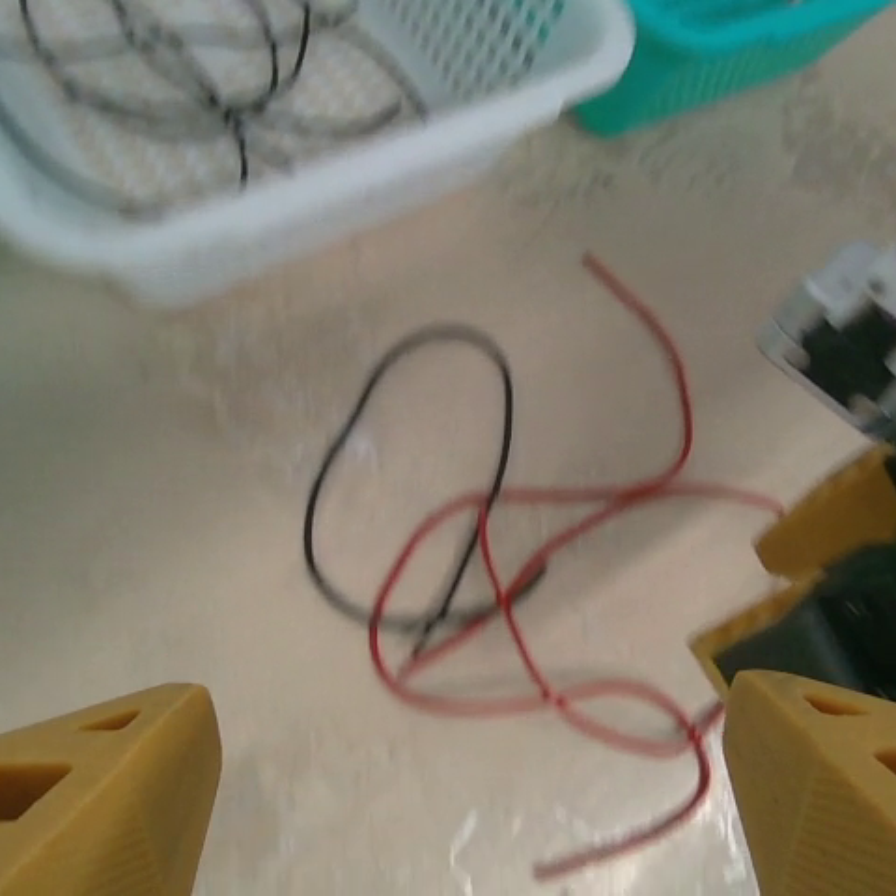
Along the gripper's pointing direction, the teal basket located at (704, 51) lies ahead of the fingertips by 11.5 inches.
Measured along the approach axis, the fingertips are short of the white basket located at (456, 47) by 14.2 inches.
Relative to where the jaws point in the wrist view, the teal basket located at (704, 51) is 3.4 inches up.
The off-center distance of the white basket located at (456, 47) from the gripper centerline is 0.2 inches left.
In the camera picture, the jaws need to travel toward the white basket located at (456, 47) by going up.
